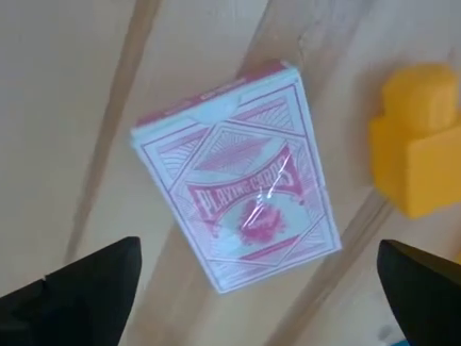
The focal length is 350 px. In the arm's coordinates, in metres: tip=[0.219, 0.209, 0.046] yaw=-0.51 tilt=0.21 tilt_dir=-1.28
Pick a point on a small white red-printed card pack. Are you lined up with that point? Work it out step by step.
Small white red-printed card pack: at (225, 147)
Going straight down, the gripper lands at: (242, 197)
Error right in the image ≈ -0.008 m
Error up in the image ≈ 0.022 m
Image right, in the arm's axes = (cos(yaw), sin(yaw)) = (cos(-0.51), sin(-0.51)) = (0.873, -0.488)
Image up, in the arm's axes = (-sin(yaw), cos(yaw)) = (0.488, 0.873)
Move = error right × image right + error up × image up = -0.008 × (0.873, -0.488) + 0.022 × (0.488, 0.873) = (0.004, 0.023) m
Goal = tip + move = (0.219, 0.209) + (0.004, 0.023) = (0.223, 0.232) m
Distance to move = √(0.004² + 0.023²) = 0.023 m
Lined up (within 0.02 m)? 0.023 ≥ 0.02, so no
